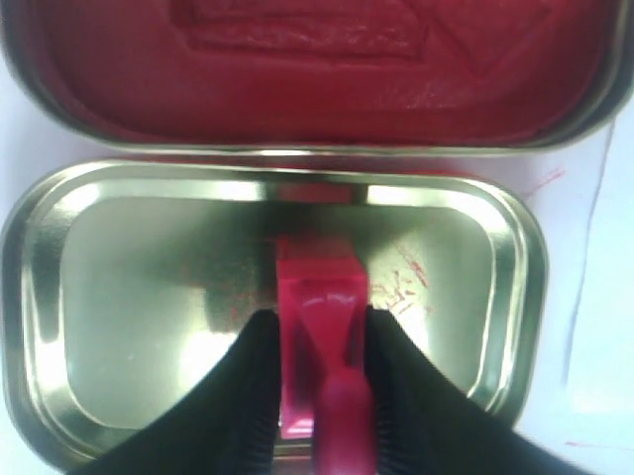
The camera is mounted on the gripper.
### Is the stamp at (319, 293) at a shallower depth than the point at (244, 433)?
no

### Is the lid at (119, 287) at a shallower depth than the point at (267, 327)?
no

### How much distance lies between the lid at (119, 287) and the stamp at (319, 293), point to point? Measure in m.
about 0.057 m

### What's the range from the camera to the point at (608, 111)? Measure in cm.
about 11.8 cm

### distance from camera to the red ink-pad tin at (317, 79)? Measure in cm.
about 11.5 cm

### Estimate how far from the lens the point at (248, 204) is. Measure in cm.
about 12.8 cm

